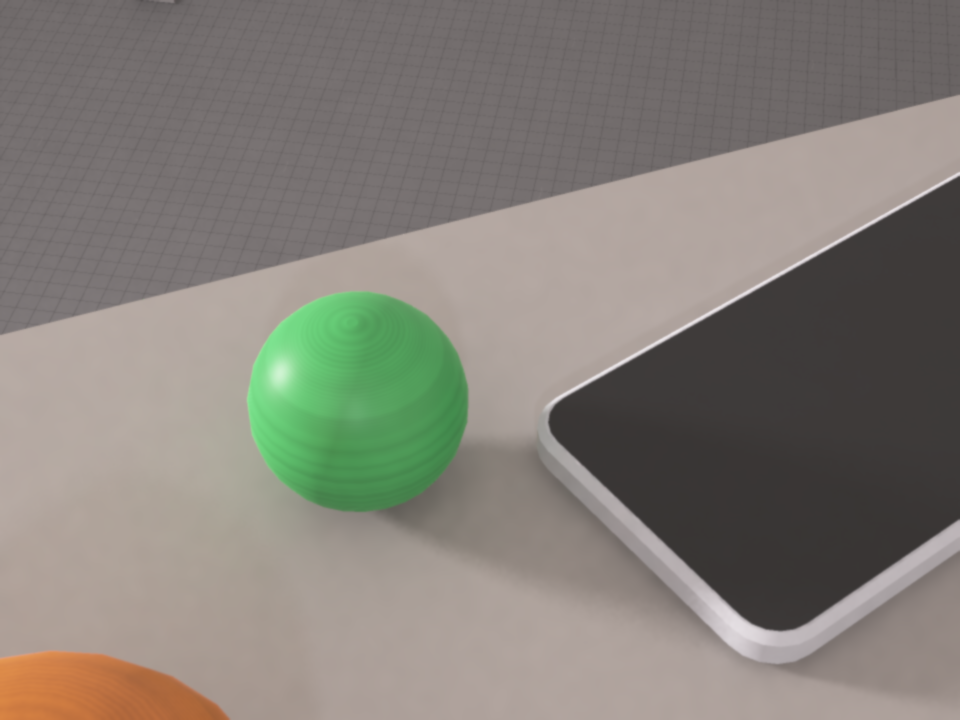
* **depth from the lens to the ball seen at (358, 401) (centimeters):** 29
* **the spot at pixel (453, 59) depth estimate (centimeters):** 220
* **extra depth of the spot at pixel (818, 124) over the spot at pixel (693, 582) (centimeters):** 180
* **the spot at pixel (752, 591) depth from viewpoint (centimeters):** 29
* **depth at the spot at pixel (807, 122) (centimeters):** 210
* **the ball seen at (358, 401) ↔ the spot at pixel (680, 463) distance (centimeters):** 6
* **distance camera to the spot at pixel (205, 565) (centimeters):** 31
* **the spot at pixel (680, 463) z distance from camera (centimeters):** 31
